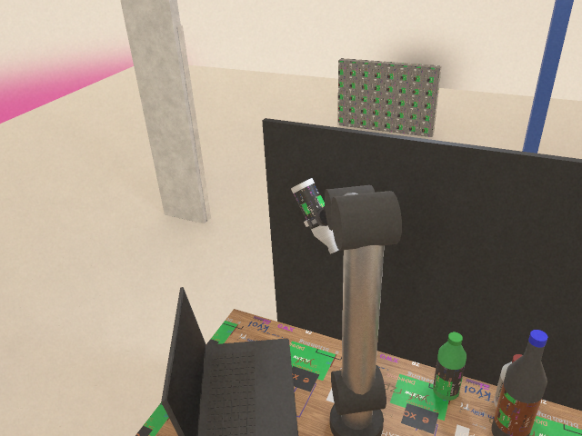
What is the depth value of the bottle at (309, 207) (m)? No need to be exact.
Answer: 1.4 m
What is the depth value of the laptop at (227, 383) (m)? No need to be exact.
Answer: 1.3 m
What is the depth value of point (436, 386) (m)? No need to be exact.
Answer: 1.2 m
What is the depth value of point (554, 373) (m)? No need to be exact.
Answer: 1.5 m
